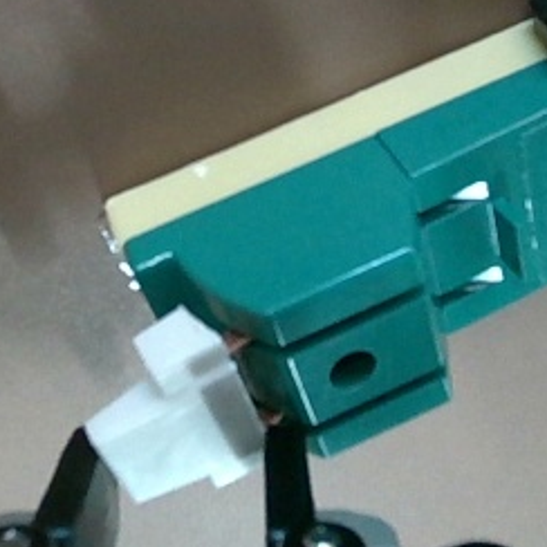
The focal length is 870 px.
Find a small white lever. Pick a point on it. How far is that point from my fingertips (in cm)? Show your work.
Where the fingertips would meet: at (185, 487), depth ≈ 16.4 cm
Small white lever: at (175, 429), depth ≈ 14.2 cm
Ahead = object depth − fingertip depth = 14.2 − 16.4 = -2.2 cm
Right of the fingertips ≈ 0.0 cm
Down from the fingertips ≈ -1.8 cm
Distance = √(ahead² + right² + down²) = √((-2.2)² + 0.0² + (-1.8)²) = 2.8 cm
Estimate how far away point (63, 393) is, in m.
0.20
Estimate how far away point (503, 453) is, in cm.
25.3
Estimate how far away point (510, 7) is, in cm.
17.7
